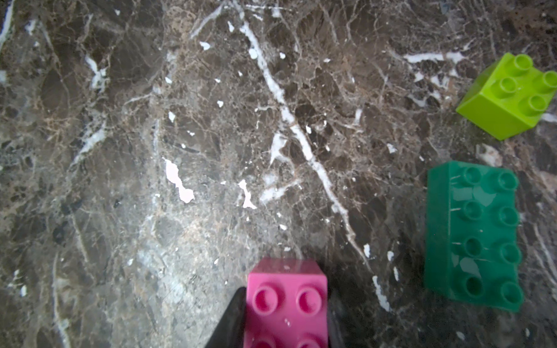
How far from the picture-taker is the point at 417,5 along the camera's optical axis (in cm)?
14.9

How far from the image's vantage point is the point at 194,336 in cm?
11.5

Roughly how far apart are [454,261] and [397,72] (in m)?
0.111

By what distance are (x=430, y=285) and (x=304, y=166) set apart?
9.1 centimetres

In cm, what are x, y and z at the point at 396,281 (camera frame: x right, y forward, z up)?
(6.6, 11.5, -5.6)

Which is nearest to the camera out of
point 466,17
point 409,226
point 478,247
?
point 478,247

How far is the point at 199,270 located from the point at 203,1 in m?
0.178

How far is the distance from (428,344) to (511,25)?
0.657ft

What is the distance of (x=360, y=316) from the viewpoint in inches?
4.42

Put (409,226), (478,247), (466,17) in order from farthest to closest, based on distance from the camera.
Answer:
(466,17)
(409,226)
(478,247)

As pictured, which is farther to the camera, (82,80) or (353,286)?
(82,80)

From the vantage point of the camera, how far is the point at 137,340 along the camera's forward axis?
0.117 metres

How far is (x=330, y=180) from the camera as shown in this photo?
128 millimetres

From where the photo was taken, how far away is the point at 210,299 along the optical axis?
0.389 ft

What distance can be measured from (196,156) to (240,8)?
0.110m

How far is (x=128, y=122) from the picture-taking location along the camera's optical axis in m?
0.144

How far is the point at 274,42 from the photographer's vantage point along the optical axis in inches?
5.90

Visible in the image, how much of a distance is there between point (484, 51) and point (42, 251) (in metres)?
0.308

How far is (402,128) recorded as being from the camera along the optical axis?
13.2 centimetres

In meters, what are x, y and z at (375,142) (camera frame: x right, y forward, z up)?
(0.062, 0.131, 0.019)

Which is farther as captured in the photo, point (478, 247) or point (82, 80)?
point (82, 80)

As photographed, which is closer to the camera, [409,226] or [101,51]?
[409,226]

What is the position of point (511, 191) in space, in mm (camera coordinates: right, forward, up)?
(118, 102, -8)
